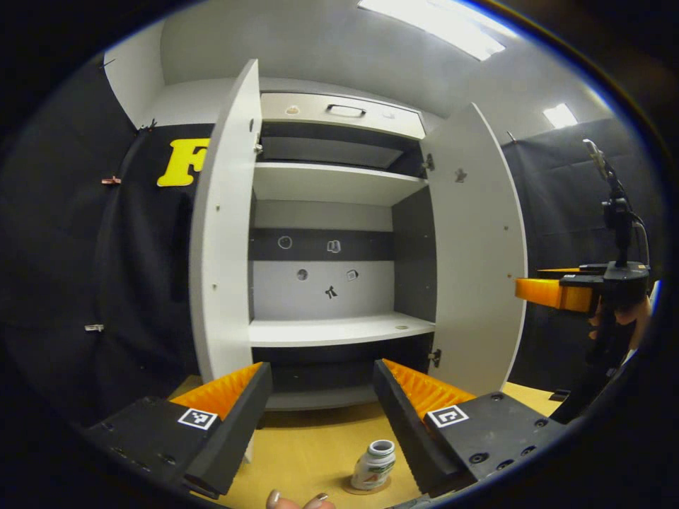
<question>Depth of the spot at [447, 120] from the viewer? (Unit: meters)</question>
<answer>0.461 m</answer>
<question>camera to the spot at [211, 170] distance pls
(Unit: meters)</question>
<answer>0.200 m</answer>
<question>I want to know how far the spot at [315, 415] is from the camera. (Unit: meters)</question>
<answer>0.527 m</answer>
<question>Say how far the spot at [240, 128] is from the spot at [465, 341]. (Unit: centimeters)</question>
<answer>65.5 cm</answer>
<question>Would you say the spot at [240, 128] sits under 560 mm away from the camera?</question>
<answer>yes</answer>
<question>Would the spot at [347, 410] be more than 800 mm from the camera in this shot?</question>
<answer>no</answer>
